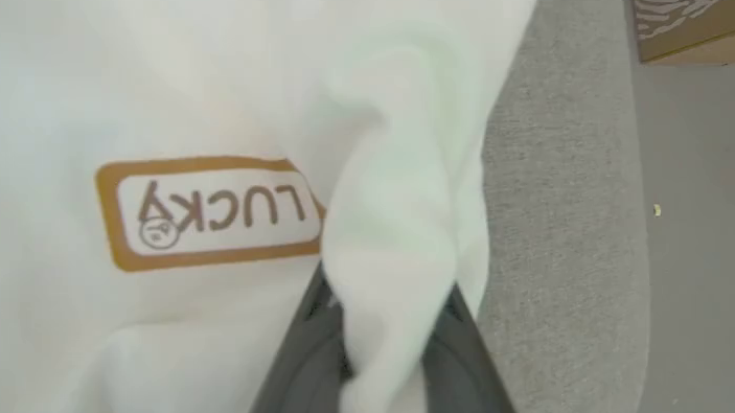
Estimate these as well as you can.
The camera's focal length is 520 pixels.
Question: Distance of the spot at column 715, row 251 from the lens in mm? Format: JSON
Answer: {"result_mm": 749}

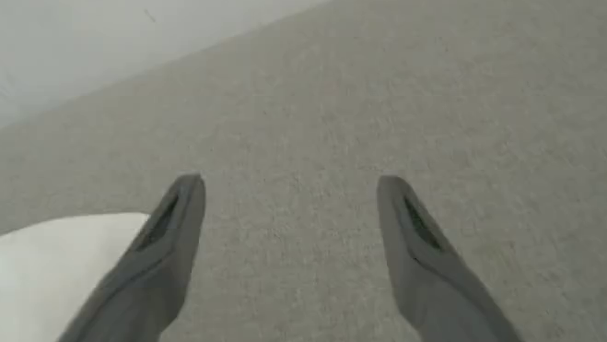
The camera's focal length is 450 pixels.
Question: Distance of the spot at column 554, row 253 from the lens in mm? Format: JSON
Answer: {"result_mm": 195}

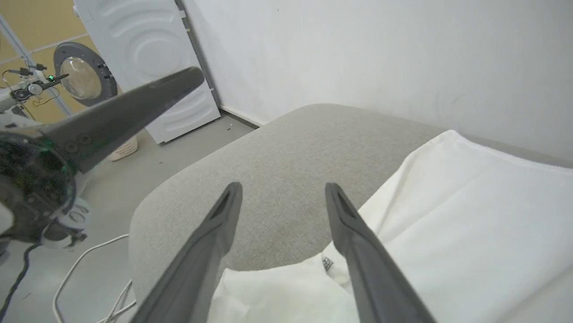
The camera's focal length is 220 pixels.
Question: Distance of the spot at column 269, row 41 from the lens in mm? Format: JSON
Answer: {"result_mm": 807}

